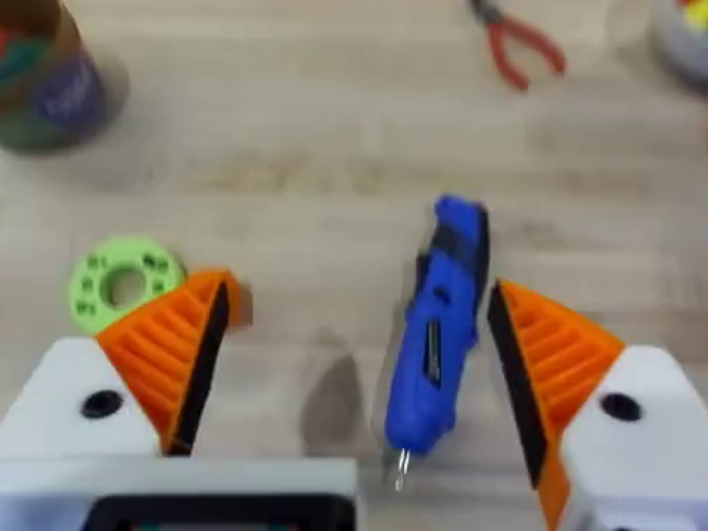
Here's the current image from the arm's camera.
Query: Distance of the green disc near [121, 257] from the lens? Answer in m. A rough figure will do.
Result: Estimated at 0.43 m.
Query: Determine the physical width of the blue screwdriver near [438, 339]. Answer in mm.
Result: I'd say 46 mm.
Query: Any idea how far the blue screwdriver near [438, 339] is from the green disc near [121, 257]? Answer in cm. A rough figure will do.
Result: I'd say 26 cm.
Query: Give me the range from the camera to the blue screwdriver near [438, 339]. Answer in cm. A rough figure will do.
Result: Somewhere near 38 cm.
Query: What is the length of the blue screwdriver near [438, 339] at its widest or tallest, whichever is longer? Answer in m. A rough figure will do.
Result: Around 0.20 m long.
